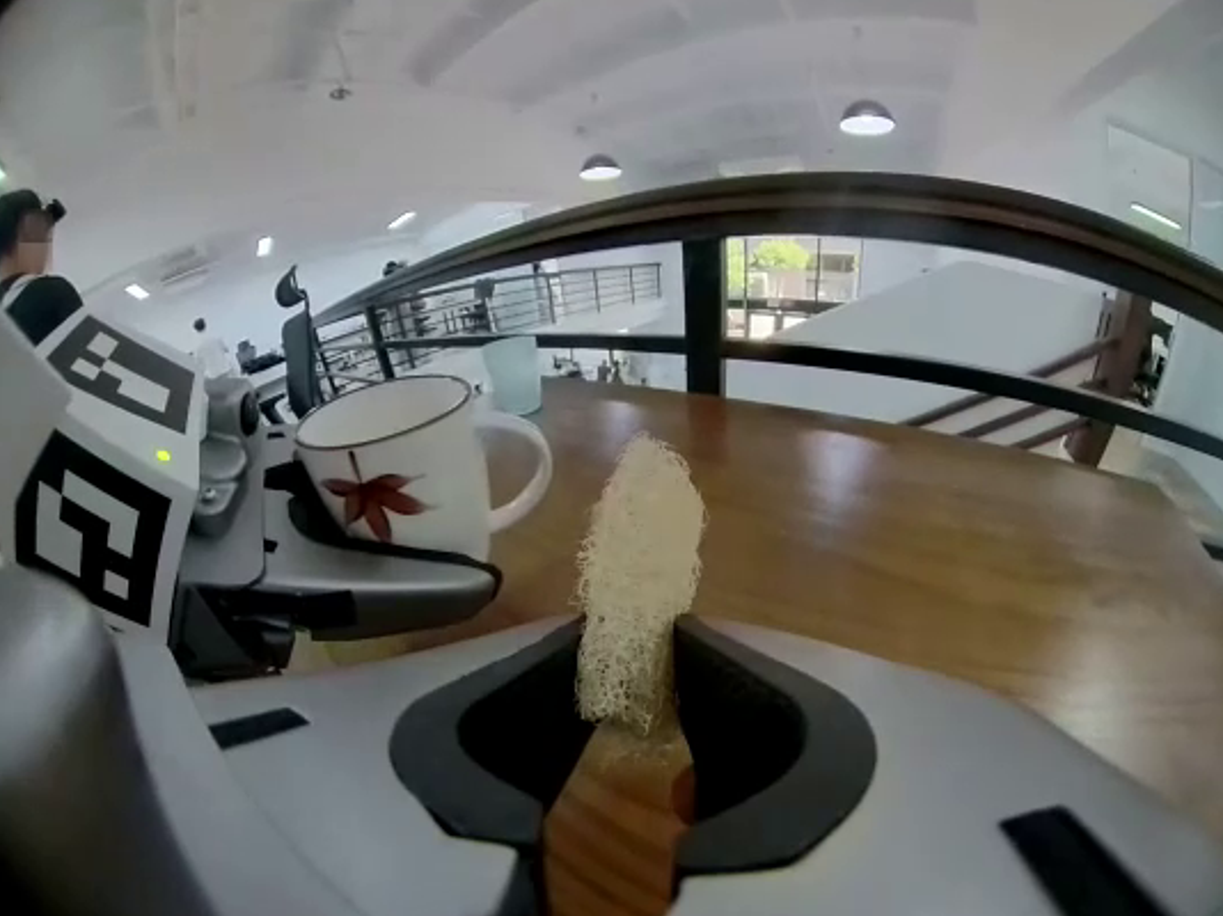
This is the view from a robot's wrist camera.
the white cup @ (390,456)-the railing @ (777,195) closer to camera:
the white cup
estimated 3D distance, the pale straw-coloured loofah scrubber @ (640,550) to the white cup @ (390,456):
3.4 inches
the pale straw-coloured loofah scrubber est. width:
1.4 inches
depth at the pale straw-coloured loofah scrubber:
3.9 inches
